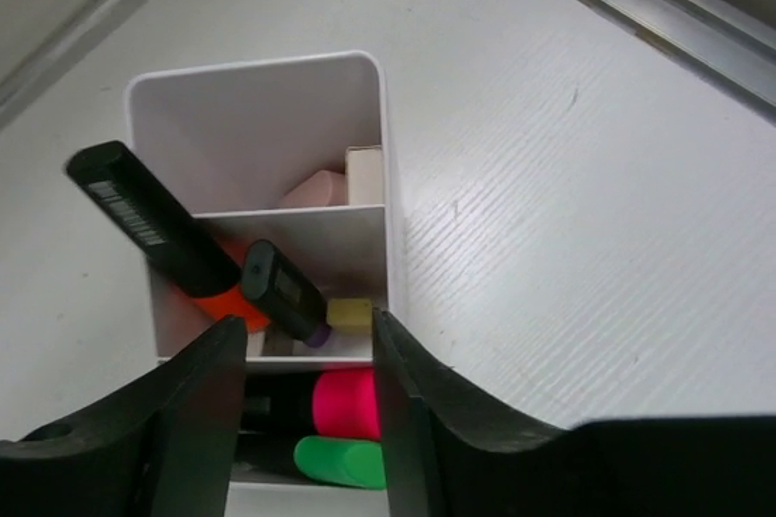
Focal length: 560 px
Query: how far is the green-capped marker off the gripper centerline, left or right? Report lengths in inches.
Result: 0.2 inches right, more or less.
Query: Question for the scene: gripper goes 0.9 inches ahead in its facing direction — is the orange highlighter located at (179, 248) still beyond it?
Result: yep
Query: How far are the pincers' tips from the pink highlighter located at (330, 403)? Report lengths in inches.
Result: Distance is 3.3 inches.
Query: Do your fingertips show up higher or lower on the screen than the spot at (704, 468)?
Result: The fingertips are higher in the shot.
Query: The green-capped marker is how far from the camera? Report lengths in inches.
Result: About 8.1 inches.
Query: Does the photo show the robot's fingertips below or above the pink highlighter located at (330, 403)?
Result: In the photo, the robot's fingertips are above the pink highlighter located at (330, 403).
